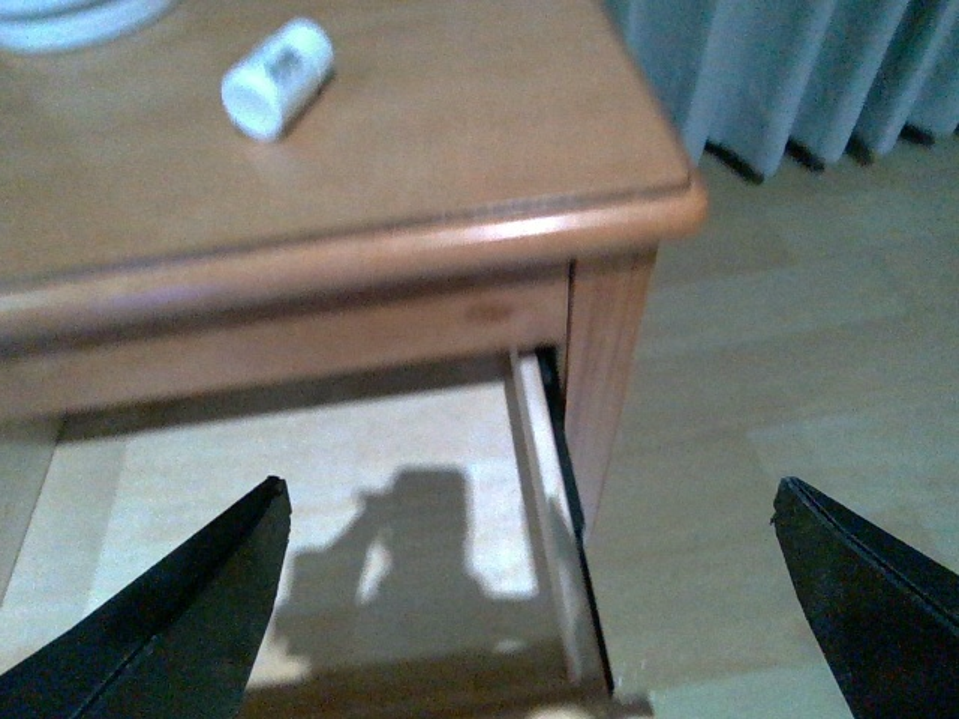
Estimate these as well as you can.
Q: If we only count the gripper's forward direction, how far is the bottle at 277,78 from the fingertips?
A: Around 21.2 centimeters.
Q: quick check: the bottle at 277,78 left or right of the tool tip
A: Left.
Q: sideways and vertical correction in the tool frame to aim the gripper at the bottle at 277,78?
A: Left by 9.7 centimeters / up by 4.9 centimeters.
